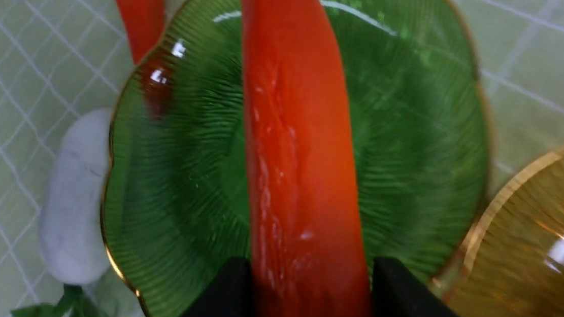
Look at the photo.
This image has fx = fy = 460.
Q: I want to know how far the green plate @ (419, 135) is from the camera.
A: 250 millimeters.
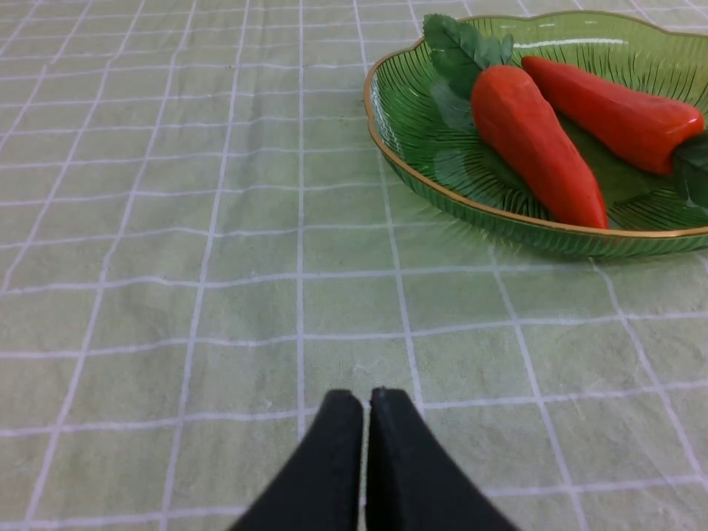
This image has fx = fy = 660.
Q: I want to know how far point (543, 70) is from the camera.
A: 438 millimeters.
